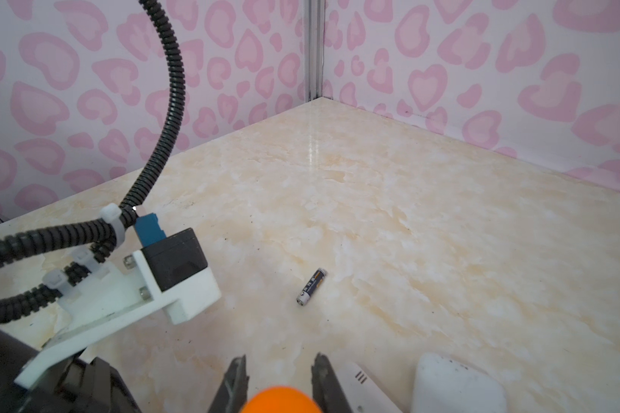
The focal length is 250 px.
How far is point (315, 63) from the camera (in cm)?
64.5
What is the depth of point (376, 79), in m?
0.554
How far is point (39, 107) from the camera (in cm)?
41.8
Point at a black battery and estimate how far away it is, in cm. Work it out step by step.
Pixel: (312, 286)
Edge pixels: (299, 304), (323, 270)
Span in pixels = sqrt((323 - 299)^2 + (304 - 270)^2) = 42 px
True span: about 4.2 cm
Distance from the camera = focal length * true span / span in pixels = 250 * 4.2 / 42 = 25.0 cm
